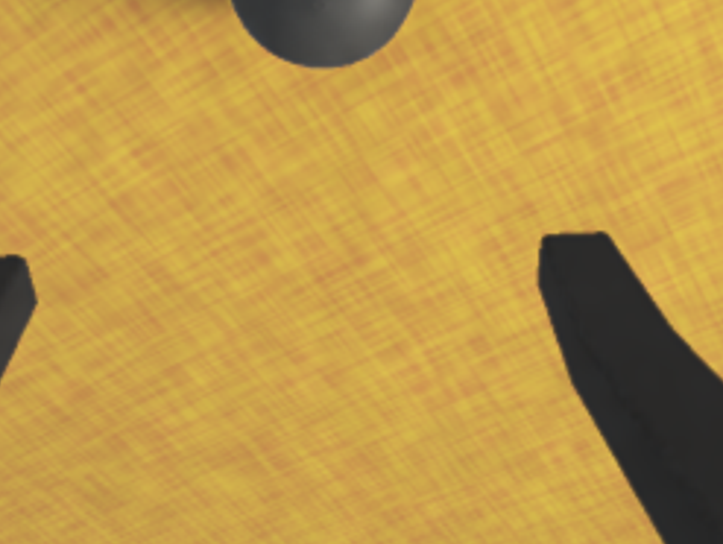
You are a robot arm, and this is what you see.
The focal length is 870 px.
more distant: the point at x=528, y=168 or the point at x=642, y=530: the point at x=642, y=530
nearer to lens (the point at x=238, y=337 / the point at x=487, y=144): the point at x=487, y=144
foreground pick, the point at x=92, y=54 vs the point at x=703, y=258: the point at x=92, y=54
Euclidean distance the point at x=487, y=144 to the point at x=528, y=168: 1.3 centimetres
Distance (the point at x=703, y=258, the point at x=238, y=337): 13.4 centimetres
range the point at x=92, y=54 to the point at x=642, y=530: 24.0 centimetres
